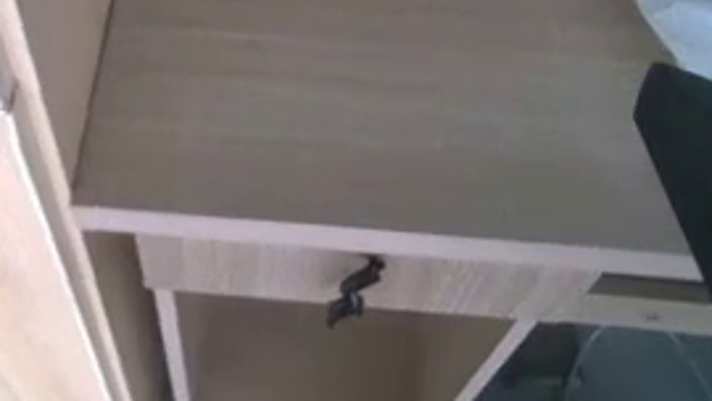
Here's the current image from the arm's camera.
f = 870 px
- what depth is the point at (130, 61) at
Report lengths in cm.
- 53.0 cm
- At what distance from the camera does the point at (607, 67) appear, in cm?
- 58.2 cm
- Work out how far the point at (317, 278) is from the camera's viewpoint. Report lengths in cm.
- 56.8 cm
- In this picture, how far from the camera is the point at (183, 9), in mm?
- 556 mm
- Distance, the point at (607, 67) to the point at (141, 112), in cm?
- 29.4 cm
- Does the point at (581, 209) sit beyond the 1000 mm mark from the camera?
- no
